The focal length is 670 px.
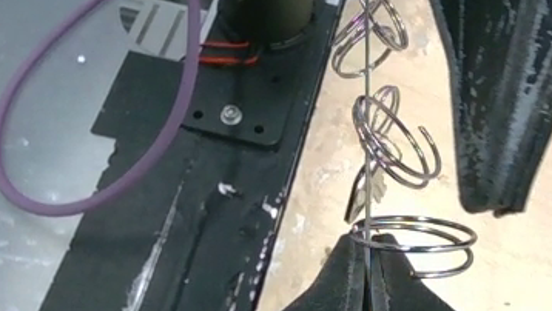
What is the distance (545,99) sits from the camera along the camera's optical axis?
9.7cm

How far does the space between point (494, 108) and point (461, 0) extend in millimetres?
29

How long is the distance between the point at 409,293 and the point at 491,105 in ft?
0.103

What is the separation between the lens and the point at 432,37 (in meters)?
0.484

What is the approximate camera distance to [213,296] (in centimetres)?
39.5

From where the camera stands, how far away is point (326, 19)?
483 millimetres

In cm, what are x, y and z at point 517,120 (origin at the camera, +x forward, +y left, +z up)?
(9.9, -3.7, 0.5)

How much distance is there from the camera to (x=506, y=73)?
0.096 meters

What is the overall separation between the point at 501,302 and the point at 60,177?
10.80 inches

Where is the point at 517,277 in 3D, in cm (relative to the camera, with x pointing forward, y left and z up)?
(39.9, -14.8, -7.5)

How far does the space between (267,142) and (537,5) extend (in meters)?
0.345

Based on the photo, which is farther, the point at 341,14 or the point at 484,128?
the point at 341,14

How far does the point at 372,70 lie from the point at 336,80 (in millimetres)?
27

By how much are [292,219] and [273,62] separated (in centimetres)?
11.1

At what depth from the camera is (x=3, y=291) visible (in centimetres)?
39.4

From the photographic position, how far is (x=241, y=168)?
0.431m

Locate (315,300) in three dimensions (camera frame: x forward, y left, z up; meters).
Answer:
(0.097, -0.006, -0.021)

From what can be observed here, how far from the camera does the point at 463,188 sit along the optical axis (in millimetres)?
111

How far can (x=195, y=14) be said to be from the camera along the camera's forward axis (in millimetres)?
376
